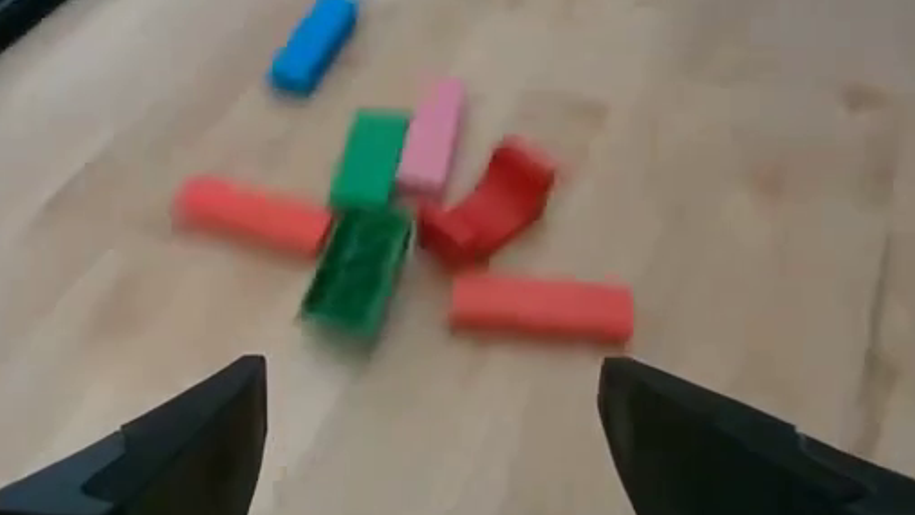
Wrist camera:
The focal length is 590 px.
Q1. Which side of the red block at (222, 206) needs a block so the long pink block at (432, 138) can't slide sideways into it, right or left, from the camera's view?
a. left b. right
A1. b

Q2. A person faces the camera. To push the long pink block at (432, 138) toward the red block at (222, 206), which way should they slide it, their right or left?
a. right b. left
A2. a

